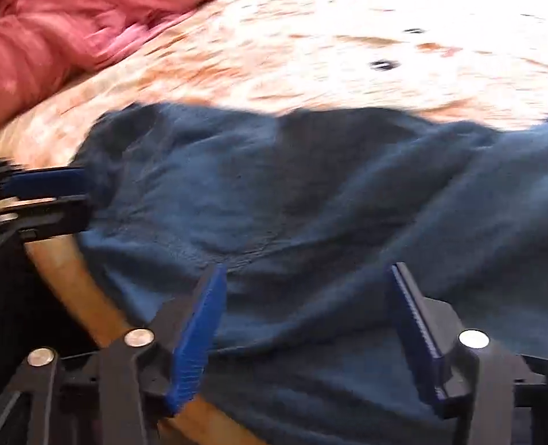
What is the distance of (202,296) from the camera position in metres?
0.099

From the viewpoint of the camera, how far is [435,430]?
11.2 cm

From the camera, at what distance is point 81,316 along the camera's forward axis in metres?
0.240

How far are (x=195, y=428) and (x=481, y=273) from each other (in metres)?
0.177

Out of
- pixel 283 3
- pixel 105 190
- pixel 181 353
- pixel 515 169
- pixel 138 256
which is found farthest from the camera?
pixel 283 3

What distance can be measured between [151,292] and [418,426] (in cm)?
15.0

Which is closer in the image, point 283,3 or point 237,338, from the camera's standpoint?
point 237,338

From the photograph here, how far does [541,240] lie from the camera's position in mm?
139

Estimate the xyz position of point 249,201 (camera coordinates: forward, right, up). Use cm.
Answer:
(20.6, -1.4, 1.2)

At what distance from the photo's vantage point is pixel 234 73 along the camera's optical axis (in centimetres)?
39.2

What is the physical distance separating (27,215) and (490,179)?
0.233 meters

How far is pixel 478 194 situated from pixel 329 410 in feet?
0.403

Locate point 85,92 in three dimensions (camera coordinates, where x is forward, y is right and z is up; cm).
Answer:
(48.0, -30.9, 19.8)

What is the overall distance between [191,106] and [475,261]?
8.39 inches

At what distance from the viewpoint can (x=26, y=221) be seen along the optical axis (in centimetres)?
14.2

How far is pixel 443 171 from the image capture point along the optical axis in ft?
0.525

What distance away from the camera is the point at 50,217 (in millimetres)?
153

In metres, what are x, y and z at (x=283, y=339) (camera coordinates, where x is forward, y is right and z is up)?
(0.154, 0.003, -0.053)

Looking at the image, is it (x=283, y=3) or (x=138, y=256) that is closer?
(x=138, y=256)

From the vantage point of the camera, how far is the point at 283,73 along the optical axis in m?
0.361

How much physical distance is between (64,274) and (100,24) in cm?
62.4

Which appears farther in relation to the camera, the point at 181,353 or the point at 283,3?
the point at 283,3

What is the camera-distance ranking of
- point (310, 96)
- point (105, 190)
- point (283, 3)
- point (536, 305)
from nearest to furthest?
1. point (536, 305)
2. point (105, 190)
3. point (310, 96)
4. point (283, 3)
